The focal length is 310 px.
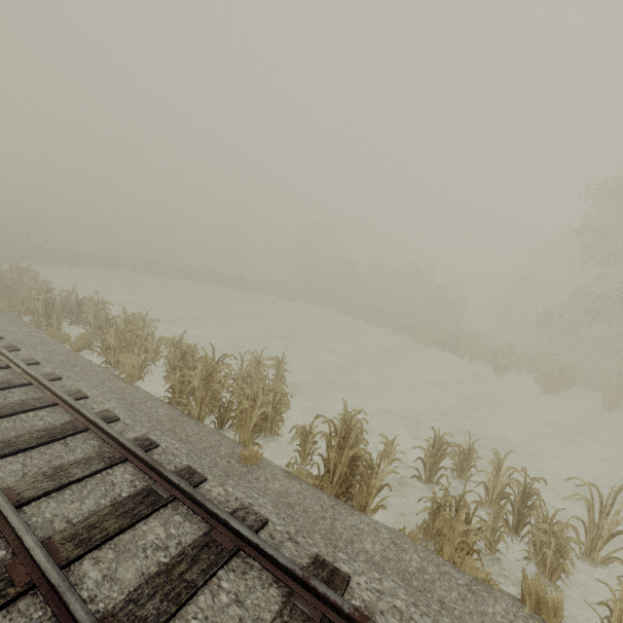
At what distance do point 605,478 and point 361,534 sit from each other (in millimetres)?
9116

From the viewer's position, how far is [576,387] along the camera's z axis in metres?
18.0

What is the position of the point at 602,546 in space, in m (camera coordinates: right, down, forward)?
(4.78, 3.86, 5.12)

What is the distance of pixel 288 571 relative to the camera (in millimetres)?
3426

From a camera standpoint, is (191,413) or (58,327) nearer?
(191,413)

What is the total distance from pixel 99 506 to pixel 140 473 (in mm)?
709

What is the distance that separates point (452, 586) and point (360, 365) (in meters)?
12.6

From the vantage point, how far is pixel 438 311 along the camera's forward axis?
1226 inches

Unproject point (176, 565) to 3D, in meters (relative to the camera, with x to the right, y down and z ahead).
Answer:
(-1.48, 2.79, 3.43)

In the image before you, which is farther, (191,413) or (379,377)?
(379,377)

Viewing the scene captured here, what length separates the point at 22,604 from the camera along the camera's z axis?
289cm

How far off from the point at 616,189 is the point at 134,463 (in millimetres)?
22360

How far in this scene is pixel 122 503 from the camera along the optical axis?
4.09 meters

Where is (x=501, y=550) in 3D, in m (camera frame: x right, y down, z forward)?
(3.59, 4.51, 5.88)

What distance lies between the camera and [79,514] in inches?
153

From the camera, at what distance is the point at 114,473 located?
183 inches

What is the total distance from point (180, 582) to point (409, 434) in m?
8.01

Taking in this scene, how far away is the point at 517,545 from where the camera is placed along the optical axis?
606 centimetres

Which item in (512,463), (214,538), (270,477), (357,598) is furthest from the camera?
(512,463)

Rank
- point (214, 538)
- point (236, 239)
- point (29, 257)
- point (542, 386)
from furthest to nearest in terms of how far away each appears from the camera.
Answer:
point (236, 239)
point (29, 257)
point (542, 386)
point (214, 538)

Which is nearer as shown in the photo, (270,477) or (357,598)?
(357,598)

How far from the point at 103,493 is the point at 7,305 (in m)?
12.8
